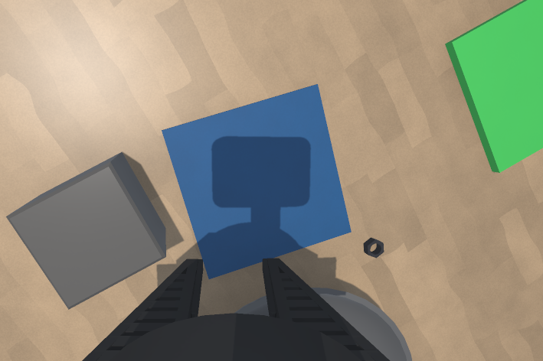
the nut located at x=377, y=250 distance from lens ... 8.9 inches
the nut located at x=377, y=250 left or right of hand ... right
the tile located at x=504, y=82 relative offset (hand frame) ... right 5.9 inches / up 2.1 inches / forward 4.1 inches
end effector to the point at x=152, y=231 axial ... 1.0 inches
closer to gripper tips (the point at x=281, y=239, the cube located at x=92, y=230) ... the cube located at x=92, y=230
the tile located at x=259, y=180 forward distance from tips along the tool axis ... 3.0 inches
measured fingertip distance to the point at x=256, y=238 ... 3.0 inches
